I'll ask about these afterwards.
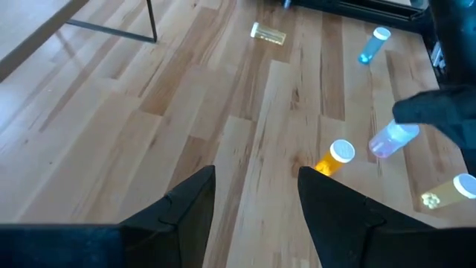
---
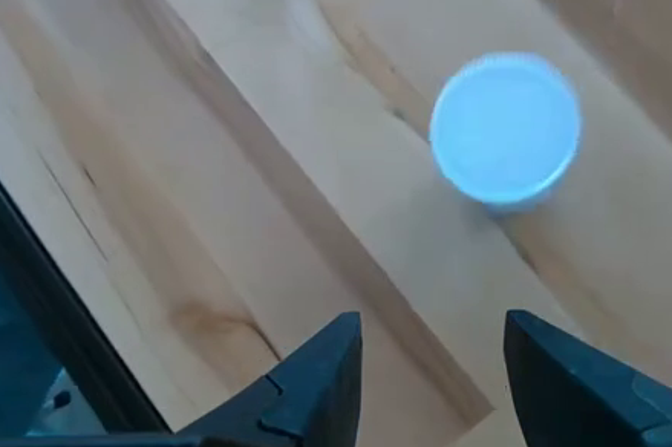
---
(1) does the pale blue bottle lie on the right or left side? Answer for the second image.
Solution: right
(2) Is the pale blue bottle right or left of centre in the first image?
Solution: right
